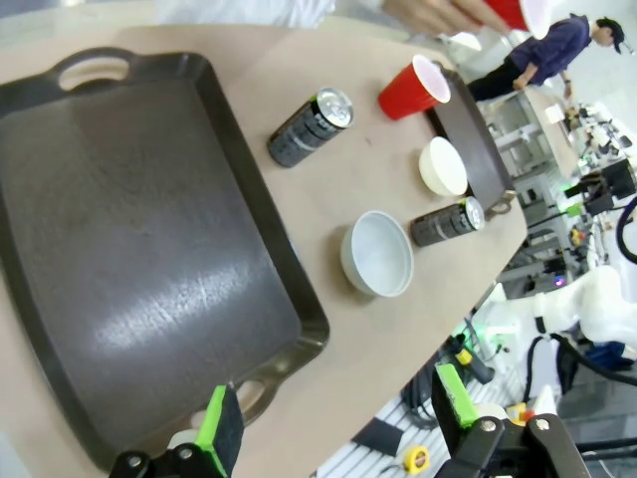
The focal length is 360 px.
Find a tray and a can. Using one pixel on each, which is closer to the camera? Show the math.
Tray: pixel (160, 288), depth ≈ 31.8 cm
Can: pixel (325, 114), depth ≈ 35.7 cm
Depths: 31.8 < 35.7
Closer: tray
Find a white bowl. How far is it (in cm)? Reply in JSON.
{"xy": [376, 254], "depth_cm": 50.5}
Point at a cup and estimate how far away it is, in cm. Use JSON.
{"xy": [419, 89], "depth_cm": 54.6}
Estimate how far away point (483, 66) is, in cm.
321.3
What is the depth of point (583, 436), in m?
2.65
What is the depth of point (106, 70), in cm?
32.1
